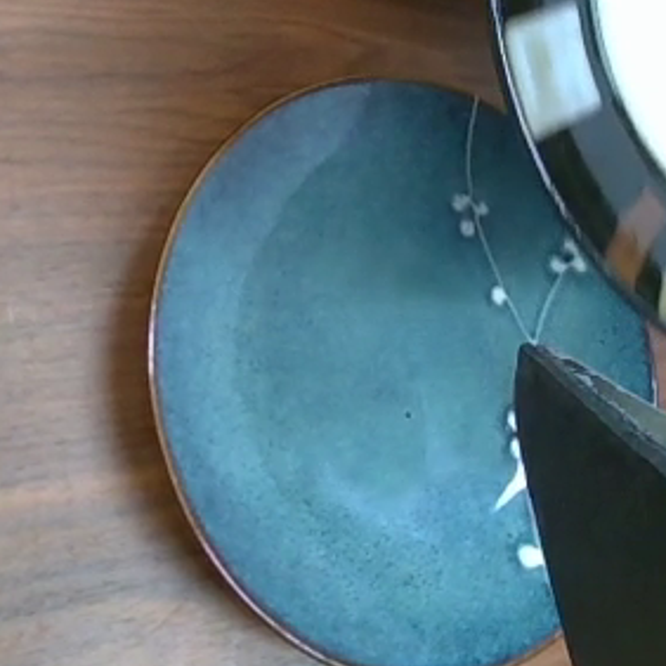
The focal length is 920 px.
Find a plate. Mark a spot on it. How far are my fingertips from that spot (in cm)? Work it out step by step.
Where the fingertips would meet: at (245, 365), depth ≈ 14.8 cm
Plate: at (367, 258), depth ≈ 33.8 cm
Forward = object depth - fingertip depth = 33.8 - 14.8 = 19.0 cm
Right of the fingertips ≈ 3.4 cm
Down from the fingertips ≈ -0.8 cm
Distance = sqrt(forward^2 + right^2 + down^2) = sqrt(19.0^2 + 3.4^2 + (-0.8)^2) = 19.3 cm
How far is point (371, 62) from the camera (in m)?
0.38
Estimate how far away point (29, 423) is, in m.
0.28
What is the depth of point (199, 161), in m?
0.33
